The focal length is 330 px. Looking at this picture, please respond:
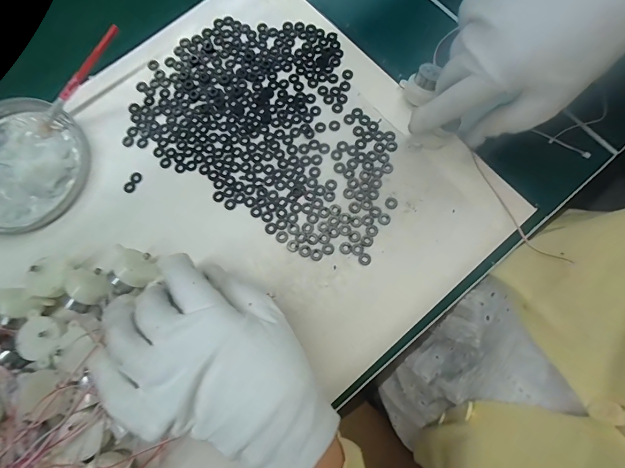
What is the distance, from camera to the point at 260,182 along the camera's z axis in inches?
11.80

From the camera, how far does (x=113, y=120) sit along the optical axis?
1.036 ft

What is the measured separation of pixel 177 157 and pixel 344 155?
0.157 meters

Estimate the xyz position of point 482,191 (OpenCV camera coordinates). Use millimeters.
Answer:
(151, -38, 293)

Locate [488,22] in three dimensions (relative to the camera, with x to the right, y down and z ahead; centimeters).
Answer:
(11.5, -13.8, 21.7)

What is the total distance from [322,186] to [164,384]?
0.642ft

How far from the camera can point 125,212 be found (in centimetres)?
29.5

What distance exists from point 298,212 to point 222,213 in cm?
6.9

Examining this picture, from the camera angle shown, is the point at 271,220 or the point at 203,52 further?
the point at 203,52

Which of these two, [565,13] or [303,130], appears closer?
[565,13]

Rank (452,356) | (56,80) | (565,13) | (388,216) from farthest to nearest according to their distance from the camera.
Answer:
(56,80) → (452,356) → (388,216) → (565,13)

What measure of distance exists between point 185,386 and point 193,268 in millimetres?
78

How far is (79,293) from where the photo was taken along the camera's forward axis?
0.250 metres

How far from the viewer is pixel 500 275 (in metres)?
0.255

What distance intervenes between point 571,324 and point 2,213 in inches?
17.80

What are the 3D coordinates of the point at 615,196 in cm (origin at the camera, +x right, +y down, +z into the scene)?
(76.5, -9.4, 84.0)

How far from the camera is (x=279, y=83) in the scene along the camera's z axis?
1.058ft

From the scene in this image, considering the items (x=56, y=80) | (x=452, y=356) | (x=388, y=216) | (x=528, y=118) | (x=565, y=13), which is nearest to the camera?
(x=565, y=13)

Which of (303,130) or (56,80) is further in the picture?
(56,80)

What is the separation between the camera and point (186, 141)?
0.310 meters

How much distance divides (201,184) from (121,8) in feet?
2.799

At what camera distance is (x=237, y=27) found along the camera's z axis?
1.108 ft

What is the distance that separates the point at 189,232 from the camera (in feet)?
0.947
